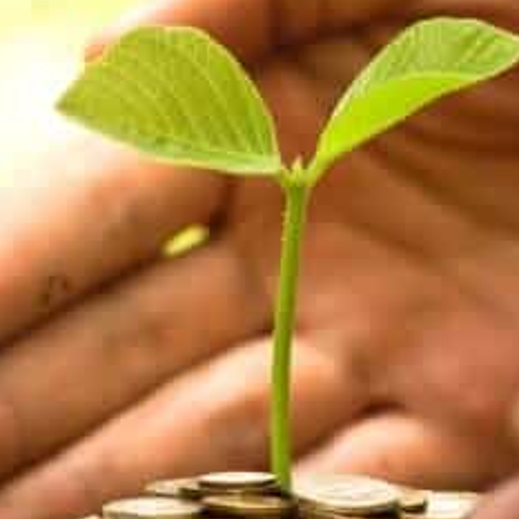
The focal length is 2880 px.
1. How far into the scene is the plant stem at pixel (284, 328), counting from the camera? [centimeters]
45.9 centimeters, roughly.
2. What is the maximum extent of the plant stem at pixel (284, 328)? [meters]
That's around 0.050 meters.
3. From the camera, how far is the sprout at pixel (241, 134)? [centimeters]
It's 45.1 centimeters away.
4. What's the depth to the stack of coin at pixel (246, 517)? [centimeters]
Roughly 45.8 centimeters from the viewpoint.
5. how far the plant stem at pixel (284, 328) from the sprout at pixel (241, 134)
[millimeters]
It comes to 33 millimeters.
